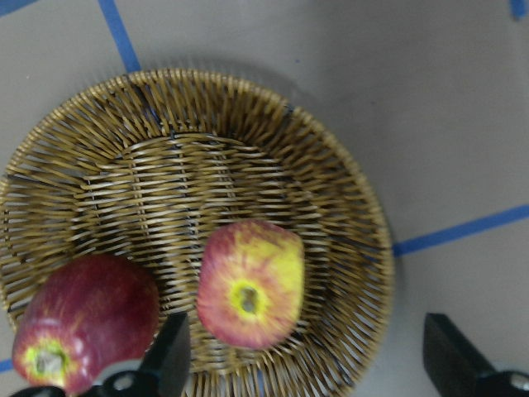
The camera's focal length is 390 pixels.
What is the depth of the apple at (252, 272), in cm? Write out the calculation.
True size ≈ 7.3 cm
Edge pixels: (243, 346), (259, 220)
Size in pixels = √((259 - 243)² + (346 - 220)²) = 127 px
Depth = focal length × true size / size in pixels = 390 × 7.3 / 127 = 22.4 cm
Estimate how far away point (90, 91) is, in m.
0.22
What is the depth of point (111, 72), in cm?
25.7
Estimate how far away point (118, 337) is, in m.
0.23
